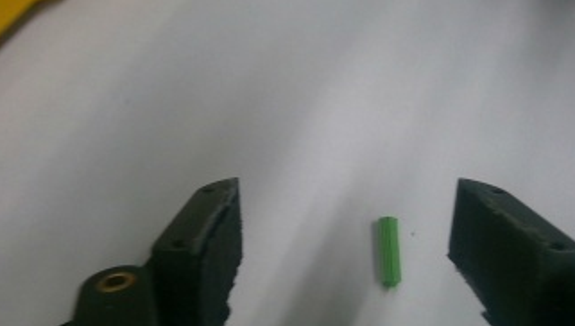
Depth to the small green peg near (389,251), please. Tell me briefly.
The camera sees the small green peg near (389,251) at a depth of 14.1cm.
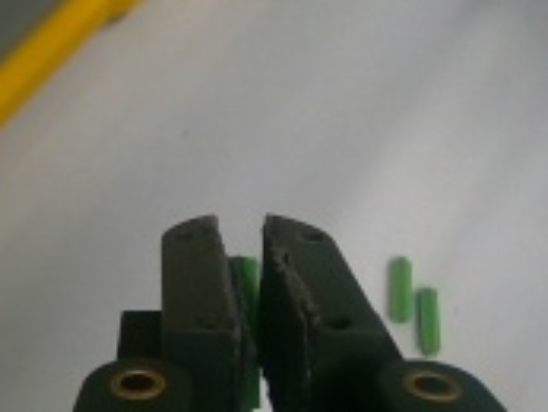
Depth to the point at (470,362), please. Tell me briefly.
The camera sees the point at (470,362) at a depth of 26.5cm.
